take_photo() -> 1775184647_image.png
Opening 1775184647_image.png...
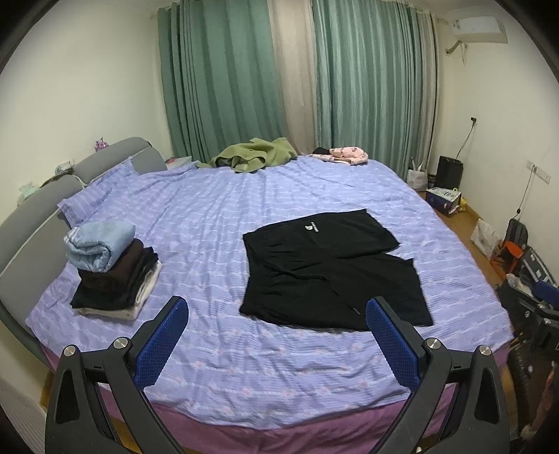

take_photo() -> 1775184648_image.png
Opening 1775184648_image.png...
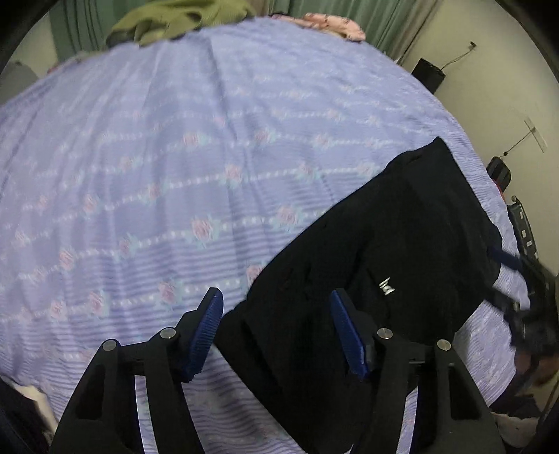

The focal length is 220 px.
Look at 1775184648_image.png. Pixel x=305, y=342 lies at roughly 0.16 m from the camera.
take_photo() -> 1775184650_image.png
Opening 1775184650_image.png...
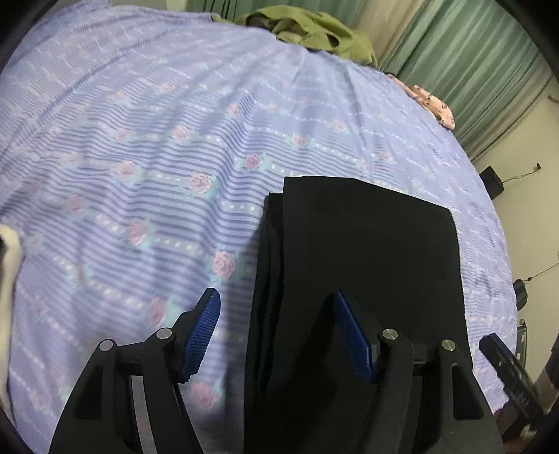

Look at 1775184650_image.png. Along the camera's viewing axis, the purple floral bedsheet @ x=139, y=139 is 0.17 m out.
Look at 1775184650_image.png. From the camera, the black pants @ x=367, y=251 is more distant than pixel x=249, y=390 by 0.05 m.
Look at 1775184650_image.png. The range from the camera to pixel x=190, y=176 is 0.16 m.
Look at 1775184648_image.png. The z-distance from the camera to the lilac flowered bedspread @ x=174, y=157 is 0.21 m.
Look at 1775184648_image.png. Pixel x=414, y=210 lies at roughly 0.23 m from the camera.
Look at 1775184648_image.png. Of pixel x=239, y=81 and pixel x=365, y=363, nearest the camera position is pixel x=365, y=363.
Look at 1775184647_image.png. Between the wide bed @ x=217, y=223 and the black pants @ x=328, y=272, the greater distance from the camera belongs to the wide bed.
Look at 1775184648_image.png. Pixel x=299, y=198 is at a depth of 0.22 m.
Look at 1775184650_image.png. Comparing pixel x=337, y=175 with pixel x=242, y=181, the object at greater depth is pixel x=337, y=175.
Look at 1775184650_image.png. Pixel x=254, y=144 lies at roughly 0.20 m from the camera.
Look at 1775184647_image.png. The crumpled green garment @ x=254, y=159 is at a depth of 1.36 m.
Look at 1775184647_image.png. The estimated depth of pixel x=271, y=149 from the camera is 1.45 m.
